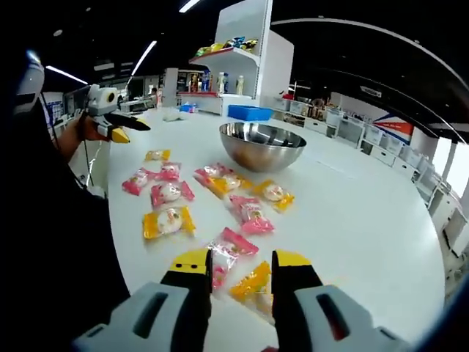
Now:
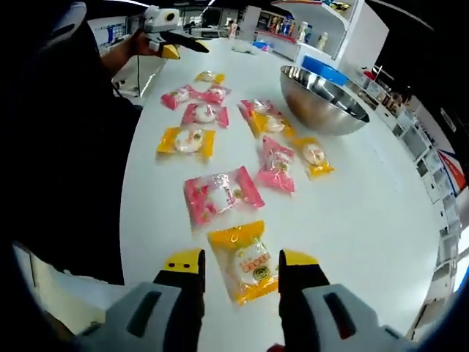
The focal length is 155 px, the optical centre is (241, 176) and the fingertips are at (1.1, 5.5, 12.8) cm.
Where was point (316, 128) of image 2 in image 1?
[264, 170]
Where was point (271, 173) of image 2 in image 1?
[250, 223]
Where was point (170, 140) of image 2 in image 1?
[152, 226]
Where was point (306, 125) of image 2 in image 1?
[255, 171]
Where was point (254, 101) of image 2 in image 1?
[206, 168]
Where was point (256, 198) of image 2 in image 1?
[250, 246]
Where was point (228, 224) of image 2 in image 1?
[238, 276]
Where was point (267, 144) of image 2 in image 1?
[235, 202]
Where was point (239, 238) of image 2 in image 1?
[256, 281]
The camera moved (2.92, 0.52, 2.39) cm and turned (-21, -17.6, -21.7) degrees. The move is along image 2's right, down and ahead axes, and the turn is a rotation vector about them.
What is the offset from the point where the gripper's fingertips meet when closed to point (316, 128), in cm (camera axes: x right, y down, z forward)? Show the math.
Match in image 1: (264, 170)
Lens distortion: too large to triangulate
Depth by eye ~ 24.3 cm
Right of the camera ~ 13.3 cm
Down from the camera ~ -8.5 cm
From the fingertips = (right, down, depth) - fingertips = (13.3, -8.5, 24.3) - (1.1, 5.5, 12.8) = (12.2, -14.0, 11.5) cm
Between the fingers? no
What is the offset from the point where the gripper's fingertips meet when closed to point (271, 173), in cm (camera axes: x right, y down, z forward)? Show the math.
Match in image 1: (250, 223)
Lens distortion: small
Corrected for the turn = (250, 223) rotated by (21, 17.6, 21.7) degrees = (290, 176)
Parallax in x = 290 - 271 = 19 px
Pixels from centre = 290 - 241 = 49 px
Depth = (focal length * move right - pixels from centre * move ahead) / parallax = (155 * 2.92 - 49 * 2.39) / 19 = (452.6 - 117.11) / 19 = 335.49 / 19 = 17.7 cm
Right of the camera = (x - centre x) * depth / focal length = (271 - 241) * 17.7 / 155 = 3.4 cm
Down from the camera = (y - centre y) * depth / focal length = (173 - 176) * 17.7 / 155 = -0.3 cm
From the fingertips = (right, down, depth) - fingertips = (3.4, -0.3, 17.7) - (1.1, 5.5, 12.8) = (2.3, -5.8, 4.9) cm
Between the fingers? no
